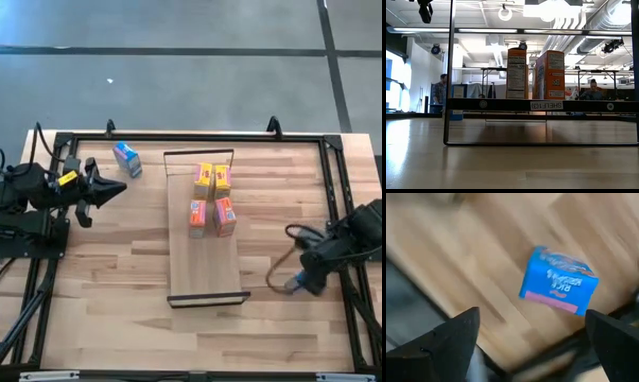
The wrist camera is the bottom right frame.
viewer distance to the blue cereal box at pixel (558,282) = 6.7 in.
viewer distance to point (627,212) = 9.5 in.
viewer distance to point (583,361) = 12.8 in.
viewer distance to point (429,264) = 13.3 in.
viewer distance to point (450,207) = 11.4 in.
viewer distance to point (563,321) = 12.7 in.
